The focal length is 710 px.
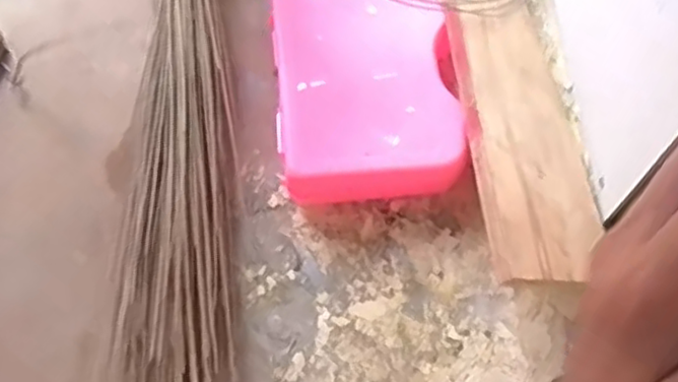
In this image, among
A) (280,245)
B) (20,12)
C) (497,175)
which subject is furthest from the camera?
(20,12)

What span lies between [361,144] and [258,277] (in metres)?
0.145

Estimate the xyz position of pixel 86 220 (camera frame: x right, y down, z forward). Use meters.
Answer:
(-0.215, 0.026, 0.629)

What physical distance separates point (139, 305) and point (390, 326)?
0.685 ft

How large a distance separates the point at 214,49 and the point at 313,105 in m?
0.134

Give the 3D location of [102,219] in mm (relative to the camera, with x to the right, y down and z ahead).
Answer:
(-202, 25, 626)

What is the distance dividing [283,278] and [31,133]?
274 millimetres

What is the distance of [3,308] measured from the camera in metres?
0.613

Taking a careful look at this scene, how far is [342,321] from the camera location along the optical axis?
1.958ft

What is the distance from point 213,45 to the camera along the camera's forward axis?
69.5 cm

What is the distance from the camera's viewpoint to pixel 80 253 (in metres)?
0.620

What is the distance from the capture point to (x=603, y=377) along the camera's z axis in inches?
8.79

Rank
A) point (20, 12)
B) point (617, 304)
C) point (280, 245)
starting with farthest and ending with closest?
1. point (20, 12)
2. point (280, 245)
3. point (617, 304)

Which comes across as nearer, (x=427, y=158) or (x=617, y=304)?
(x=617, y=304)

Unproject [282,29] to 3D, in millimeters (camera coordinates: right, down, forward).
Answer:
(-50, -147, 662)

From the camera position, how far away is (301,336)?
59.4 centimetres

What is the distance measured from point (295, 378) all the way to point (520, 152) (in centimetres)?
26.4

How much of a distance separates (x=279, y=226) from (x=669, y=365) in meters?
0.455

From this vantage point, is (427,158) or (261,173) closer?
(427,158)

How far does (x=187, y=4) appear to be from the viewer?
2.285 ft

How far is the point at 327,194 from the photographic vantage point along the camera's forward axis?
611mm

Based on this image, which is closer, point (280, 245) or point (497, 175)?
point (497, 175)

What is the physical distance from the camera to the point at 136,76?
696mm
